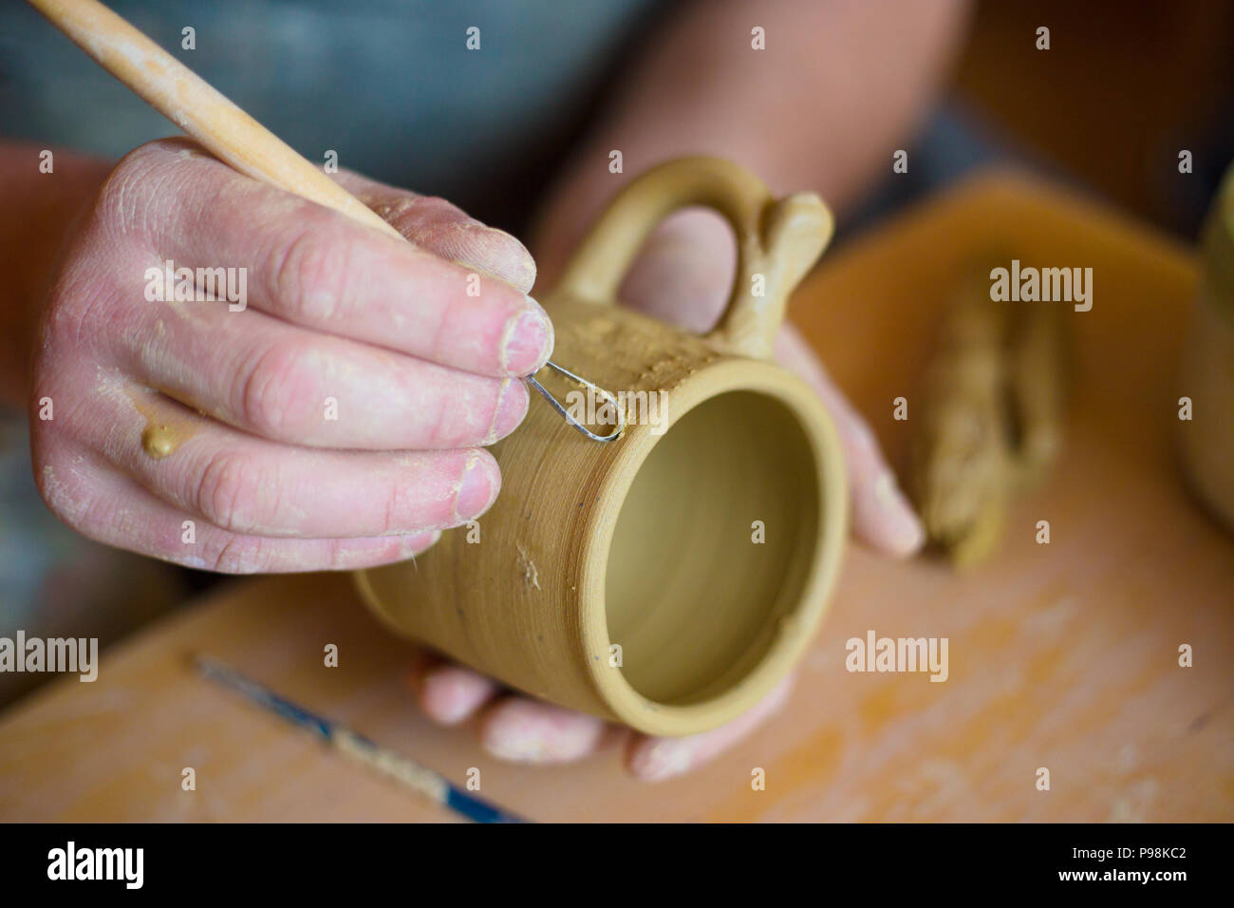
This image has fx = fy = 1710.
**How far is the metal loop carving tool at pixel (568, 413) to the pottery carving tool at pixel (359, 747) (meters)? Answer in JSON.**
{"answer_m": 0.121}

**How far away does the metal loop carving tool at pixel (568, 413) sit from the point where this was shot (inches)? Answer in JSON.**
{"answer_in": 14.7}

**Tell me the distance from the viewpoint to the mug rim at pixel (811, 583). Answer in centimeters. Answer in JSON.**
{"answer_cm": 41.0}

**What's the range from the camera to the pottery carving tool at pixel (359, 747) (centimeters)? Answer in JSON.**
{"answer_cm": 43.8}

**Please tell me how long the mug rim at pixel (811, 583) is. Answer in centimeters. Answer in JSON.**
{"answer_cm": 8.7}

